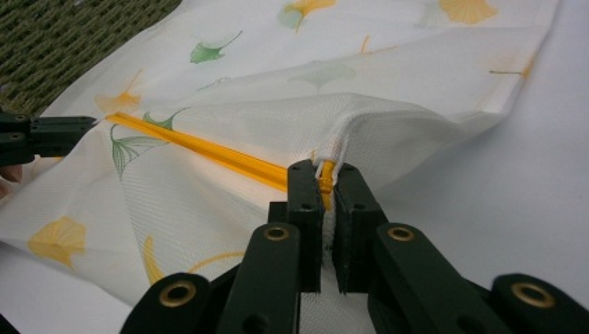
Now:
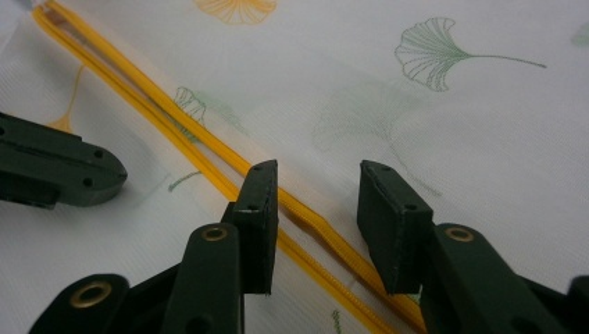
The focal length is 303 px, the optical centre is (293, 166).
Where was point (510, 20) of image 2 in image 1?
[268, 66]
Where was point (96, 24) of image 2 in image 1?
hidden
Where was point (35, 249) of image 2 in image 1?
[31, 260]
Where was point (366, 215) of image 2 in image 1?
on the gripper
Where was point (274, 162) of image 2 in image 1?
on the gripper
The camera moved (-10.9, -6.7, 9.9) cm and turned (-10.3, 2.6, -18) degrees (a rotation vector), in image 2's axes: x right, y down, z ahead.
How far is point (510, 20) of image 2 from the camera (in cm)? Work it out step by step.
Same point in image 1: (268, 66)
Lens distortion: small
Without the rotation = (268, 66) rotated by (10.3, -2.6, 18) degrees = (296, -4)
Disparity in x = 296 - 510 = -214 px
Pixels from centre = 296 - 293 = 3 px
Depth = (focal length * move right - pixels from centre * move ahead) / disparity = (303 * (-10.9) - 3 * 9.9) / (-214) = (-3302.7 - 29.7) / (-214) = -3332.4 / (-214) = 15.6 cm
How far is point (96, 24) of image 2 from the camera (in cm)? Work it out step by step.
Same point in image 1: hidden, so can't triangulate
Estimated depth ~ 17.2 cm
